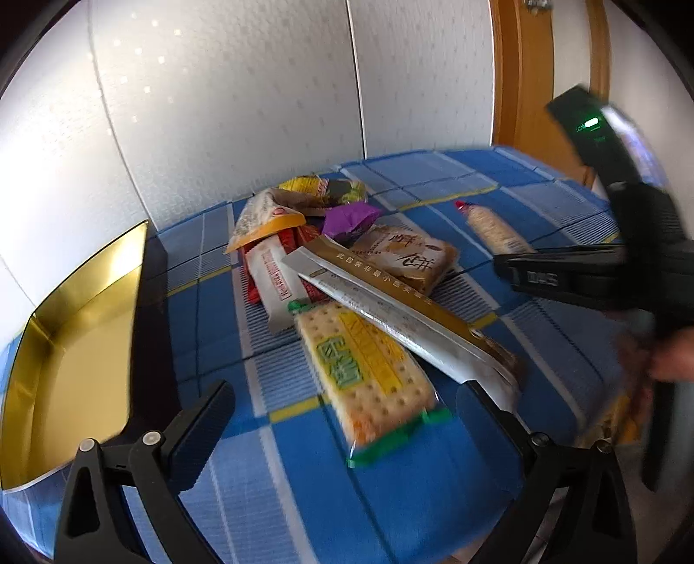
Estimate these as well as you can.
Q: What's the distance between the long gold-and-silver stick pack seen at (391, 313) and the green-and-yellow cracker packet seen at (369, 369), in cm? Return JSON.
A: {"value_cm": 3.4}
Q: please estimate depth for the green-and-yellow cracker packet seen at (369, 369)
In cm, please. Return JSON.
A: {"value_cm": 13.8}
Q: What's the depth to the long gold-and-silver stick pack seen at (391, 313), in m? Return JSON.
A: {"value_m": 0.150}
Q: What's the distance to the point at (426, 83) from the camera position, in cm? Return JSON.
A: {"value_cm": 36.1}
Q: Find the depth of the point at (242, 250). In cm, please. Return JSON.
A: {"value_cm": 25.8}
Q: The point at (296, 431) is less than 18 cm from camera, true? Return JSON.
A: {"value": true}
